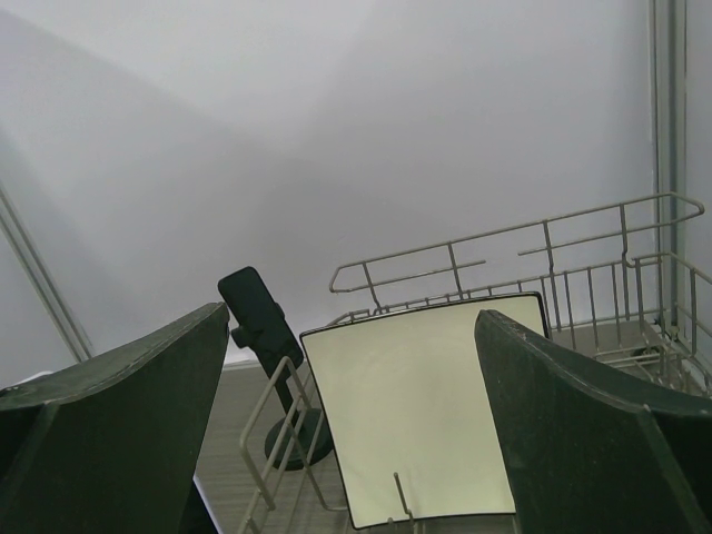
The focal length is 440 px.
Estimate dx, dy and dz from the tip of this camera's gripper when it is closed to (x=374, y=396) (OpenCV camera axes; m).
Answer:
(0.018, 0.103, 0.256)

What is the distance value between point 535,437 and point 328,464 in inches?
21.41

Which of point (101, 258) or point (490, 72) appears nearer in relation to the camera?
point (490, 72)

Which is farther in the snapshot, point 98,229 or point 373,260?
point 98,229

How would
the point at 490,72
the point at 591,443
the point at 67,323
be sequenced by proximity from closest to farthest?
the point at 591,443 → the point at 490,72 → the point at 67,323

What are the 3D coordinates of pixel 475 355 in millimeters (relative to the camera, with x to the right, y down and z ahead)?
(103, 78, 380)

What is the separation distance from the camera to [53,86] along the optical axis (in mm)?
775

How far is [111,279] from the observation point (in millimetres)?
925

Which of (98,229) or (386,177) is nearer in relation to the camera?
(386,177)

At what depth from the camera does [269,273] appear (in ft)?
2.78

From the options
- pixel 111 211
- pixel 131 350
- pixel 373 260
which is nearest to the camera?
pixel 131 350

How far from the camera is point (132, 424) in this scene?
0.09 metres

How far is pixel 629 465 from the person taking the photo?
2.53 inches

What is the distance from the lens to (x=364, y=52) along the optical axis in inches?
26.05

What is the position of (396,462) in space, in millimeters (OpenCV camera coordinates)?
(37, 188, 417)

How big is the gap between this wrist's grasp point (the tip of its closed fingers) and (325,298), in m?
0.70

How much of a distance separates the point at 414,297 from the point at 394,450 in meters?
0.42

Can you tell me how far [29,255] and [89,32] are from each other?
0.48m

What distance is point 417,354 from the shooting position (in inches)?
15.33

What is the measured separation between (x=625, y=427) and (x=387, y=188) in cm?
69.1

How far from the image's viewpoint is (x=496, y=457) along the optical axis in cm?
39.9

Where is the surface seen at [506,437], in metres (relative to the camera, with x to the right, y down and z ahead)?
(0.040, 0.046, 0.117)

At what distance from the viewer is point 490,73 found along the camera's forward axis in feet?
2.11

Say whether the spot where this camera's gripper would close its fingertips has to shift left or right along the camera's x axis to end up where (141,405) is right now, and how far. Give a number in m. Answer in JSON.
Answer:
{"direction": "left", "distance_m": 0.043}

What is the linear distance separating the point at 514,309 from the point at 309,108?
1.649 feet

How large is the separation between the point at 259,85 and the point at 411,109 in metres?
0.25

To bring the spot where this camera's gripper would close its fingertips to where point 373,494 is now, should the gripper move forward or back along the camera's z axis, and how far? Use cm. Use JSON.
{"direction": "forward", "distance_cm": 27.7}
